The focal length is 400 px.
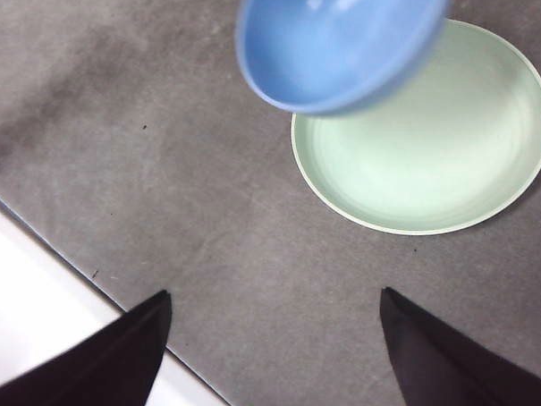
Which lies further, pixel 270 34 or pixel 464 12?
pixel 464 12

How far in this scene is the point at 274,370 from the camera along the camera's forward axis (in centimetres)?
31.0

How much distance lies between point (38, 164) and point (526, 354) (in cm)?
48.4

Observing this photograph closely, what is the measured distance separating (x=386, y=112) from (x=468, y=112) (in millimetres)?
67

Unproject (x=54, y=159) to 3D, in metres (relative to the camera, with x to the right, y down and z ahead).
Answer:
(-0.234, -0.047, 0.443)

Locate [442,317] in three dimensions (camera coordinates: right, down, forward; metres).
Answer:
(0.125, 0.084, 0.294)

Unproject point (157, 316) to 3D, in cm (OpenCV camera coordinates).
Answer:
(-3.0, 3.1, 10.9)

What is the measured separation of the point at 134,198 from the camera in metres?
0.399

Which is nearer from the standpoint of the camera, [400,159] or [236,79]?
[400,159]

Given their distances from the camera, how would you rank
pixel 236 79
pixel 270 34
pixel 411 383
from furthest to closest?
pixel 236 79 → pixel 270 34 → pixel 411 383

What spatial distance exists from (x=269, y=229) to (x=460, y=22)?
249 mm

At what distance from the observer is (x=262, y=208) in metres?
0.361

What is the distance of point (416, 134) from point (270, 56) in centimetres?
14.3

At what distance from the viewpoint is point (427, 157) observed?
33.9cm

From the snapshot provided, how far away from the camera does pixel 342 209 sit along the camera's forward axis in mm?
324

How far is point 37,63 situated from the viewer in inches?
19.96

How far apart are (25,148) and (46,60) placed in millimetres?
124

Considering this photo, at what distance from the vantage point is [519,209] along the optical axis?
307 mm

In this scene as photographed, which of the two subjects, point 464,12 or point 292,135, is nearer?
point 292,135

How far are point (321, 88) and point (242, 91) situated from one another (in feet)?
0.444

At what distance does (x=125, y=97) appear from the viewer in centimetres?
44.9

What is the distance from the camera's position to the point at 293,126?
358mm

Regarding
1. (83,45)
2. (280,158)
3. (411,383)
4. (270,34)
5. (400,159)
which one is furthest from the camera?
(83,45)
